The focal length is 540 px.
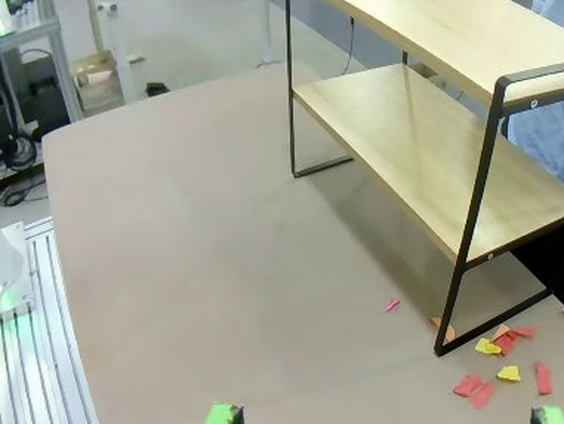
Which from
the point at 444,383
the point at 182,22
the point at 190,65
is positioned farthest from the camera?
the point at 182,22

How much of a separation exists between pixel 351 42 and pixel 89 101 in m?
1.494

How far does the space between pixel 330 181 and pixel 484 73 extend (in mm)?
462

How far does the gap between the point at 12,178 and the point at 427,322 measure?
2291 mm

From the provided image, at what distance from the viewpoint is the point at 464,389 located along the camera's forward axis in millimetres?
565

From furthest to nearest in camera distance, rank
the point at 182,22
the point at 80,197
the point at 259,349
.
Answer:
the point at 182,22 > the point at 80,197 > the point at 259,349

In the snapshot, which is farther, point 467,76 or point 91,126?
point 91,126

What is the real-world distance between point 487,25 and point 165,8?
13.019 feet

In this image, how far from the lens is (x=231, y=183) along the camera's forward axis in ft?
2.883

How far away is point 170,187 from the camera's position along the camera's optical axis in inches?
34.77

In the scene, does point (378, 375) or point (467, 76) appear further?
point (378, 375)

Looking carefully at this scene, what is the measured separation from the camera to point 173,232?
0.799 meters

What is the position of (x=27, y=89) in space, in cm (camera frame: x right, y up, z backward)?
(-135.5, 65.6, -257.4)

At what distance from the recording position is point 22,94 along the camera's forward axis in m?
2.493

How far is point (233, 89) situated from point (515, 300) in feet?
2.389

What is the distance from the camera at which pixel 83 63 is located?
114.97 inches

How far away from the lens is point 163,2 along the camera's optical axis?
163.61 inches

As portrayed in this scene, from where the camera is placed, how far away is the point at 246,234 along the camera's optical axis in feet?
2.577

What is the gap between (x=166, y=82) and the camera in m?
2.988

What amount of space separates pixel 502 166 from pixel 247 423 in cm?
42.7

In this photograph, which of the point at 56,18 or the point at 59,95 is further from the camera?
the point at 59,95

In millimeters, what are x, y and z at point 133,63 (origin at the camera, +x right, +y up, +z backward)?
(-950, 944, -3234)

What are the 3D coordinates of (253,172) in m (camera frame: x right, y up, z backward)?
(-0.048, 0.066, -0.898)
